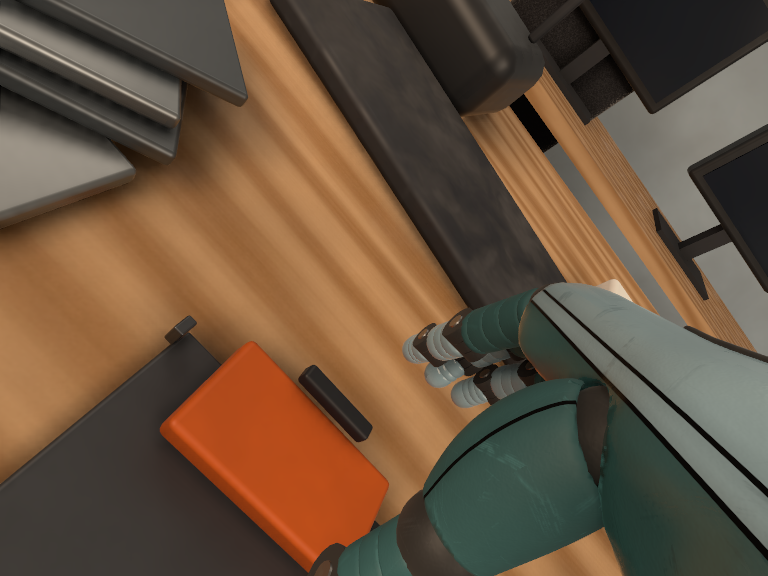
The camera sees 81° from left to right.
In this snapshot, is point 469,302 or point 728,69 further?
point 728,69

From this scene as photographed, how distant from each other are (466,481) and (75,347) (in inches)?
6.25

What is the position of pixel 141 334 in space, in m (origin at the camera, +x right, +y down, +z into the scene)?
(-0.101, 0.019, 0.188)

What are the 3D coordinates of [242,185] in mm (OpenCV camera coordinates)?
(-82, -59, 262)

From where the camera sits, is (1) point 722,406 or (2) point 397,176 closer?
(1) point 722,406

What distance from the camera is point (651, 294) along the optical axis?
7.565ft

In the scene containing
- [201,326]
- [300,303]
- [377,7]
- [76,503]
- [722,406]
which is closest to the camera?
[722,406]

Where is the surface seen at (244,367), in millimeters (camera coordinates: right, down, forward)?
(-57, 33, 186)

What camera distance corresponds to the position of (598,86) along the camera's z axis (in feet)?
4.075

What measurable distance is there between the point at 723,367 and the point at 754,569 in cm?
2.6

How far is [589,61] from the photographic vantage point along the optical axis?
118.7cm

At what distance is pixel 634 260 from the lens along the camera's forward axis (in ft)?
7.382

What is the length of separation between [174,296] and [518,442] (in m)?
0.176

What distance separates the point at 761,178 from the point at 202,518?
146.5 cm

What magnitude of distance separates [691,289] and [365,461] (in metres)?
1.354

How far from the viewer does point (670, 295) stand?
1.182m

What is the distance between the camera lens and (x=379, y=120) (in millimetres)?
359

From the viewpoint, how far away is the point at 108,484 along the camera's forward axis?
0.152 meters

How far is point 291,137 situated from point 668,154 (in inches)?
84.66

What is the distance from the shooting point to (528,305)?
0.374ft

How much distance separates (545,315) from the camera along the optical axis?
103mm

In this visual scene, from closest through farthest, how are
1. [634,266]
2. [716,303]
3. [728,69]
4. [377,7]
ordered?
[377,7], [716,303], [728,69], [634,266]
